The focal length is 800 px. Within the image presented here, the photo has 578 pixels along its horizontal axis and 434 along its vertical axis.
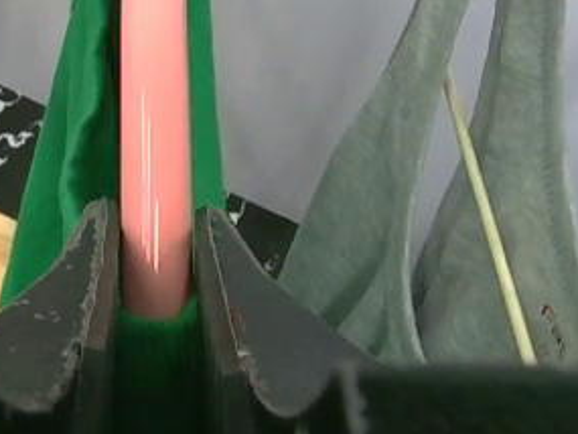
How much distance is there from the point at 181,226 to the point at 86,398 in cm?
6.6

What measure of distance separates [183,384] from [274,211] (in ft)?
1.99

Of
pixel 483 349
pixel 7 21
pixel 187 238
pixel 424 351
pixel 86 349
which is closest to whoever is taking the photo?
pixel 86 349

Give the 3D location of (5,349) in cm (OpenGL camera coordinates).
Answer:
(-2.9, -1.4, -8.0)

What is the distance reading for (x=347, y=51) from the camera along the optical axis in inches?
21.67

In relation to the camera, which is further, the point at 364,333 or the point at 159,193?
the point at 364,333

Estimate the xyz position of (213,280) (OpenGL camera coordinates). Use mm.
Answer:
(-10, -8, -105)

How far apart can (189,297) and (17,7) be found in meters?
0.57

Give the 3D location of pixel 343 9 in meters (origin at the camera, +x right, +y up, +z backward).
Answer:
(0.036, 0.137, -0.522)

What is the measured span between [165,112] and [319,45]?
427mm

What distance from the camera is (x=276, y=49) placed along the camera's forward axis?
0.57 metres

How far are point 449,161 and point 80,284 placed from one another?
0.24 m

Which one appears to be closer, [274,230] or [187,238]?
[187,238]

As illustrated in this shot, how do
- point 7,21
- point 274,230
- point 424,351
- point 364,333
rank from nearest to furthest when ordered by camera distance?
point 424,351 < point 364,333 < point 7,21 < point 274,230

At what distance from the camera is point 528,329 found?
0.26 metres

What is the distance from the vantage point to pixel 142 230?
13.3 cm

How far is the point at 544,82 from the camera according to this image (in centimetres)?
26.2

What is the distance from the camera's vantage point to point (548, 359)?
9.79 inches

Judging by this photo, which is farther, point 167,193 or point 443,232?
point 443,232

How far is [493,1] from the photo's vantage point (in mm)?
297

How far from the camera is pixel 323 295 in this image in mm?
394

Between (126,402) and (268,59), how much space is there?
1.590 ft

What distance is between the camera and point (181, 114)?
0.470 feet
